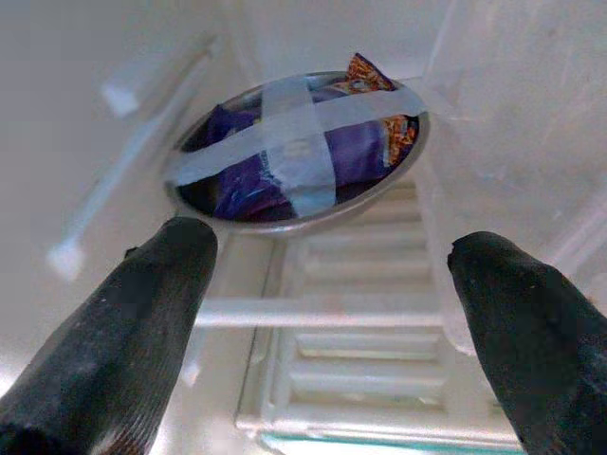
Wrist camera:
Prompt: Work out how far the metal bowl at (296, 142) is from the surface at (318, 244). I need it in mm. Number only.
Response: 188

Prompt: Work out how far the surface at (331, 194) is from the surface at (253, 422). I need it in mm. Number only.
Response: 201

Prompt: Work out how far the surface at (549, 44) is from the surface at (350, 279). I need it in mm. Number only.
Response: 235

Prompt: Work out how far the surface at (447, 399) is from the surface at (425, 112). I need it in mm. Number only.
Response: 198

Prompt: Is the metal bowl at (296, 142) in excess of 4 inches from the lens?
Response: Yes

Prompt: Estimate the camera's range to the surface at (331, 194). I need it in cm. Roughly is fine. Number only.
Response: 20

